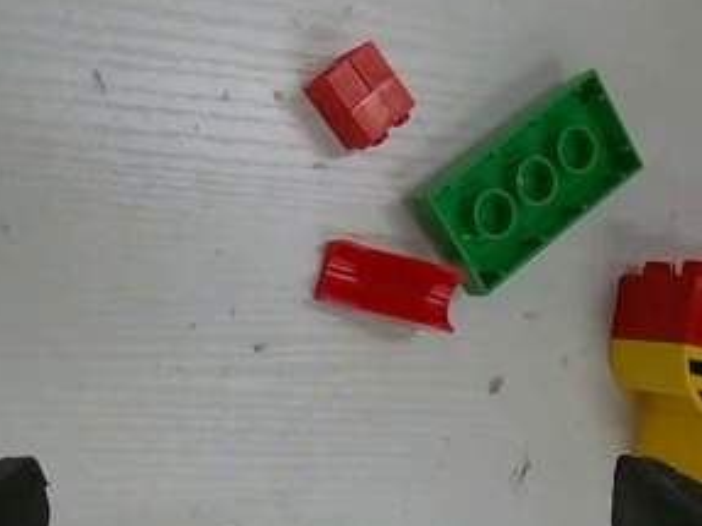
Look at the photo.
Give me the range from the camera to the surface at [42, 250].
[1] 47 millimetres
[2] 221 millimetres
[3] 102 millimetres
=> [2]
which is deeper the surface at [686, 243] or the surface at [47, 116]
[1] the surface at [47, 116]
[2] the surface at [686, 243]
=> [2]
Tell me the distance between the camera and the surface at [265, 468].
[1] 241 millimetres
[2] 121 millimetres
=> [1]
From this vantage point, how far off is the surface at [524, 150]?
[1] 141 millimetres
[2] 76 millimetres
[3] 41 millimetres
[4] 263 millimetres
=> [4]
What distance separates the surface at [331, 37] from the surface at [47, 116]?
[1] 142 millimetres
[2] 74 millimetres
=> [2]
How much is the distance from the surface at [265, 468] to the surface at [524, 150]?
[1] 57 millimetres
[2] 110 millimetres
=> [2]
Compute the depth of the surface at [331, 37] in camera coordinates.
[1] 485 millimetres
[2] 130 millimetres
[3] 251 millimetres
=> [3]
